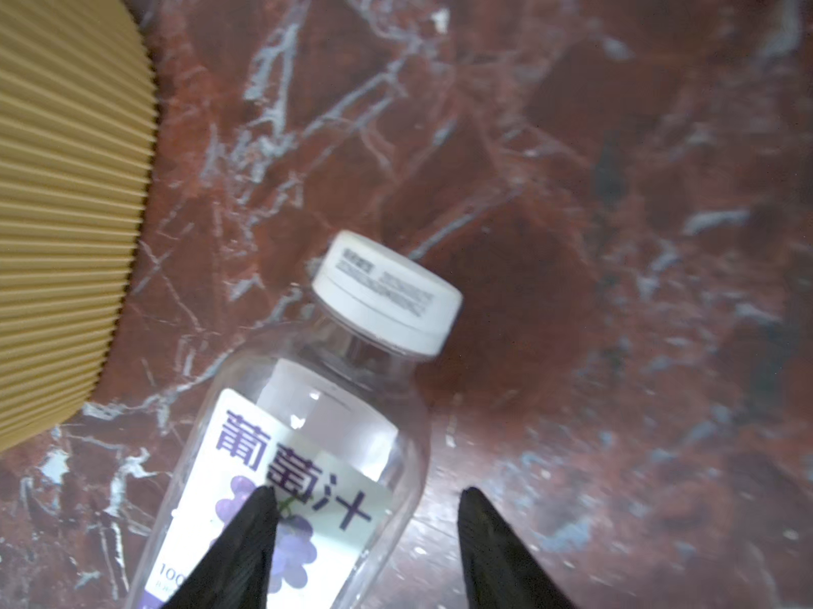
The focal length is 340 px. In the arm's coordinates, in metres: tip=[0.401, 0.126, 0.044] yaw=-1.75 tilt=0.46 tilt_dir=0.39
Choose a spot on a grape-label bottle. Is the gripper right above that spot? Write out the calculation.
Grape-label bottle: pixel (313, 426)
Spot straight below the gripper: (359, 502)
Error right in the picture ~ -0.009 m
Error up in the picture ~ 0.024 m
Picture right, in the arm's axes = (cos(yaw), sin(yaw)) = (cos(-1.75), sin(-1.75)) = (-0.178, -0.984)
Picture up, in the arm's axes = (-sin(yaw), cos(yaw)) = (0.984, -0.178)
Move = error right * picture right + error up * picture up = -0.009 * (-0.178, -0.984) + 0.024 * (0.984, -0.178) = (0.025, 0.005) m
New position = tip + move = (0.401, 0.126) + (0.025, 0.005) = (0.426, 0.131) m
Length of the move = sqrt(0.025**2 + 0.005**2) = 0.025 m
Lined up (within 0.02 m)? 0.025 >= 0.02, so no
